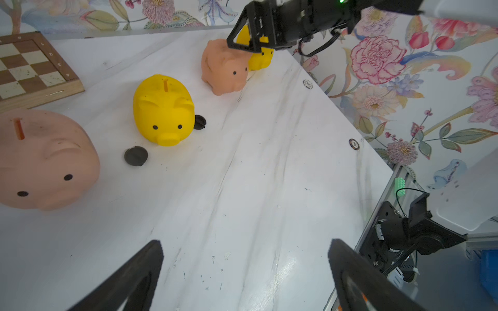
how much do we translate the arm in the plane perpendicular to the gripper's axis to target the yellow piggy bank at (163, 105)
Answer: Left 12.7cm; up 2.6cm
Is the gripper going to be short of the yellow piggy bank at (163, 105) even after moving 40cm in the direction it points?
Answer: No
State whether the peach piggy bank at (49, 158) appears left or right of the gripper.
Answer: Left
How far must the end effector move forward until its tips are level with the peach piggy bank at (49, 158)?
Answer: 10.4cm
